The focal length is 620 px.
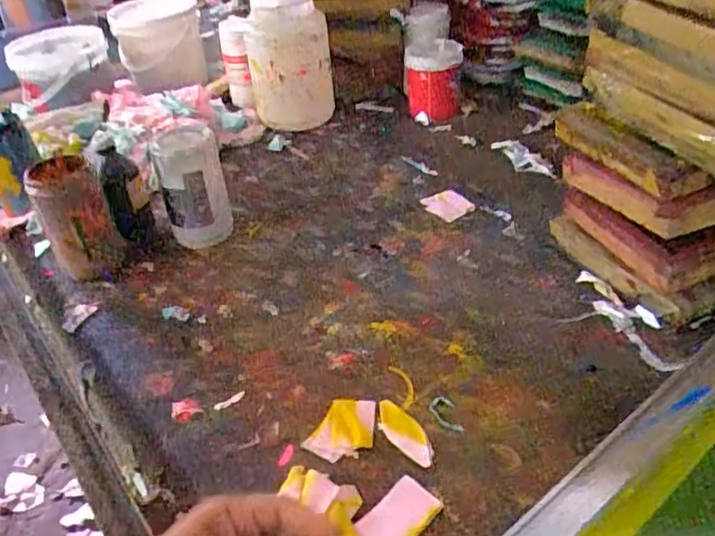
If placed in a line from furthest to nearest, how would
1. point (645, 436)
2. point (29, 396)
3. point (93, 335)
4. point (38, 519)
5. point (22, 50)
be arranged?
1. point (29, 396)
2. point (38, 519)
3. point (22, 50)
4. point (93, 335)
5. point (645, 436)

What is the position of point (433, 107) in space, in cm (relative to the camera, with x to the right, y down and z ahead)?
(16.1, -34.1, 132.7)

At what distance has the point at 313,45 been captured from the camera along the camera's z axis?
1134 mm

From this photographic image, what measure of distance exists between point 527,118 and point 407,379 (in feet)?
2.186

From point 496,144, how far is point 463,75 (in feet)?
0.635

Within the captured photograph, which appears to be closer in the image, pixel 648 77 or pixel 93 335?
pixel 648 77

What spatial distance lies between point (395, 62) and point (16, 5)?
1.068 meters

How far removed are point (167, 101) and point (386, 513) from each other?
35.85 inches

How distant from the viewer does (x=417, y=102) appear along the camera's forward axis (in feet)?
4.322

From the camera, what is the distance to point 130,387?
74.8 centimetres

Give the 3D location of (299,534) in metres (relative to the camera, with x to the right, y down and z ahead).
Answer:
(-0.039, 0.177, 0.413)

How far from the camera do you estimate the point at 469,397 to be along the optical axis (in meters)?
0.699

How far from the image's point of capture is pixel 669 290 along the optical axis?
2.510 ft

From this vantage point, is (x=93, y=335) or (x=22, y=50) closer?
(x=93, y=335)

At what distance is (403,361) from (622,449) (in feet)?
0.880

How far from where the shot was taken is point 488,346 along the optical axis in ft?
2.508

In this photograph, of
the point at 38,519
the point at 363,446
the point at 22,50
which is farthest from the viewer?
the point at 38,519

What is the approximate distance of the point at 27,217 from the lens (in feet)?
3.323

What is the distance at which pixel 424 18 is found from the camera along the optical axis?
4.034 feet

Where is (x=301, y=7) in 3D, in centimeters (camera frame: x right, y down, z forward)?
(-10.1, -47.0, 112.5)

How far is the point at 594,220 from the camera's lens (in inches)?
33.55

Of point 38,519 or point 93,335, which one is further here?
point 38,519

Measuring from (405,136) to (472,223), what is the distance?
0.439 metres
